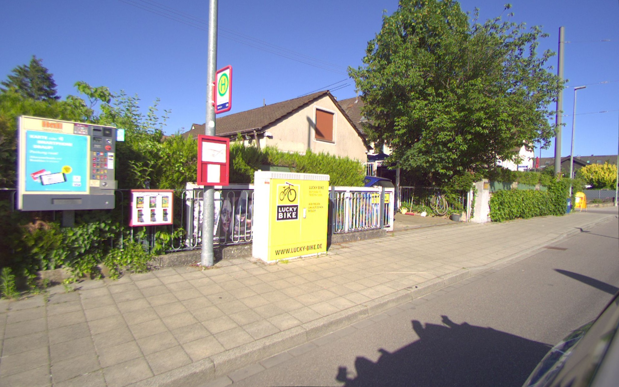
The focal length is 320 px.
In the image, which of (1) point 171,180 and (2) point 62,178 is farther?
(1) point 171,180

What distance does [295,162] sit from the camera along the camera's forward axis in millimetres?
7088

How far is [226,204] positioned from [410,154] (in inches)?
346

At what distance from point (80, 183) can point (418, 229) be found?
861 cm

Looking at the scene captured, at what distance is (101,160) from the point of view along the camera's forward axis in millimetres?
4028

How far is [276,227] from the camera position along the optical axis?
548 centimetres

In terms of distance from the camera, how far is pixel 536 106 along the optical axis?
1178 cm

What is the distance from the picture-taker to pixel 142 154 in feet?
15.5

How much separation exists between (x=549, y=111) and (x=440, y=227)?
5.88 metres

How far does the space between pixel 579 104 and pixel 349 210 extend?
2461cm

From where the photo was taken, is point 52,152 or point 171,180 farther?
point 171,180

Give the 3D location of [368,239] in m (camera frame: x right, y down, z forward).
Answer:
(1.51, 1.16, 7.70)

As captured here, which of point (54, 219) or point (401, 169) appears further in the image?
point (401, 169)

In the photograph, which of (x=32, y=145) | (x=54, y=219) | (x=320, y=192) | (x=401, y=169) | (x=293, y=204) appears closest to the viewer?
(x=32, y=145)

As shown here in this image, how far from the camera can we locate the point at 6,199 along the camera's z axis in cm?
376

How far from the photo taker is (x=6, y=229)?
12.3 feet

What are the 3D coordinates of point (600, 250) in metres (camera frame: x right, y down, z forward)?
(7.60, 1.51, 8.25)

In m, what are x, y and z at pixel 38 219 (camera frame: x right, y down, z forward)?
(-3.25, 0.35, 3.89)

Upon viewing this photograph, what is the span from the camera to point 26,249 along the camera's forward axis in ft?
12.6

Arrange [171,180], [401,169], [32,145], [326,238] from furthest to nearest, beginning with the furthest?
[401,169]
[326,238]
[171,180]
[32,145]

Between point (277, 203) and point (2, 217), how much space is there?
3.52 metres

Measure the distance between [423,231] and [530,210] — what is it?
984 cm

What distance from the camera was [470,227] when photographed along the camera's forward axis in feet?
35.6
